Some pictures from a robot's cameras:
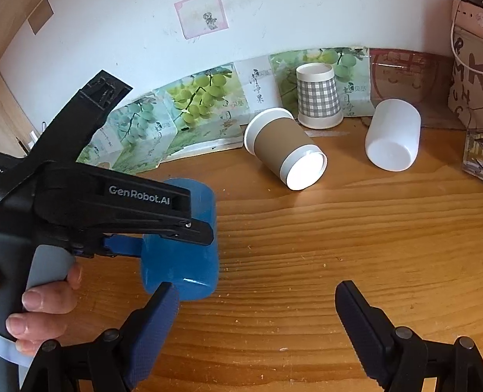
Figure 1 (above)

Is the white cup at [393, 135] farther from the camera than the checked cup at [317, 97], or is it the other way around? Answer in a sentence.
Measured from the camera, the farther of the white cup at [393, 135] and the checked cup at [317, 97] is the checked cup.

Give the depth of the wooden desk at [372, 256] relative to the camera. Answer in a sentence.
From the viewpoint of this photo, the wooden desk at [372, 256] is 18.8cm away.

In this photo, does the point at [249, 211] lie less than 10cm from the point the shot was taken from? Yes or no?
No

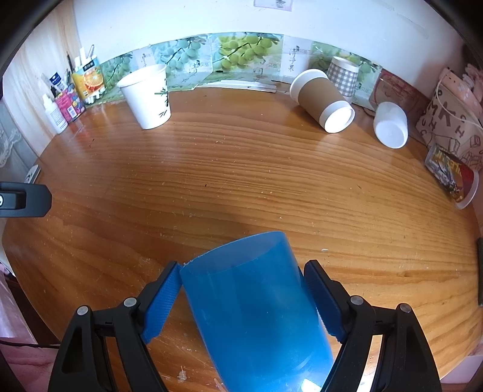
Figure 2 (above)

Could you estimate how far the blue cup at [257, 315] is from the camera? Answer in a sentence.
The z-distance from the camera to the blue cup at [257, 315] is 7.7cm.

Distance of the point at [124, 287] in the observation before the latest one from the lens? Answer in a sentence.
Relative to the camera, the point at [124, 287] in the observation before the latest one sits at a depth of 25.0cm.

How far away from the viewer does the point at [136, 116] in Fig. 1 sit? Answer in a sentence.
Looking through the camera, the point at [136, 116] in Fig. 1 is about 44.6cm away.

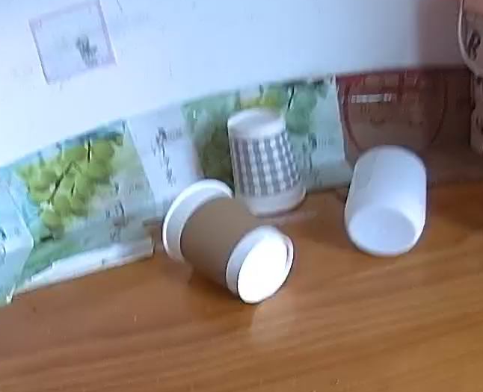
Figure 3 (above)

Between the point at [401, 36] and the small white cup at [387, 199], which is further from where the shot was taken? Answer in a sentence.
Checking the small white cup at [387, 199] against the point at [401, 36], the farther from the camera turns out to be the point at [401, 36].

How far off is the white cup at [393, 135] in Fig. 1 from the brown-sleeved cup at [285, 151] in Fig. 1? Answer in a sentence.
A straight line from the brown-sleeved cup at [285, 151] in Fig. 1 to the white cup at [393, 135] in Fig. 1 would be 11.8cm long.

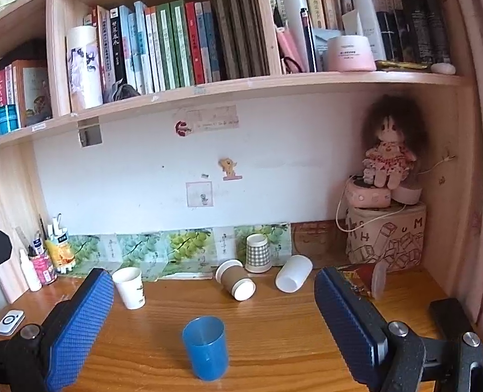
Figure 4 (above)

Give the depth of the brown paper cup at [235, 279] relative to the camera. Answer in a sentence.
The camera is separated from the brown paper cup at [235, 279] by 61.8cm.

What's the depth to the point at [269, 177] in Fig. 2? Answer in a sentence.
From the lens, the point at [269, 177] in Fig. 2 is about 18.4cm away.

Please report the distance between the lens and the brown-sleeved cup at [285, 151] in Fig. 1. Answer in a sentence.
The brown-sleeved cup at [285, 151] in Fig. 1 sits 23.8cm from the camera.

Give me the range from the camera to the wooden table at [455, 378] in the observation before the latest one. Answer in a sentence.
The distance between the lens and the wooden table at [455, 378] in the observation before the latest one is 24.0cm.

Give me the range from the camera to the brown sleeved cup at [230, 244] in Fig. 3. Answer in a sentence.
From where the picture was taken, the brown sleeved cup at [230, 244] in Fig. 3 is about 31.7cm away.

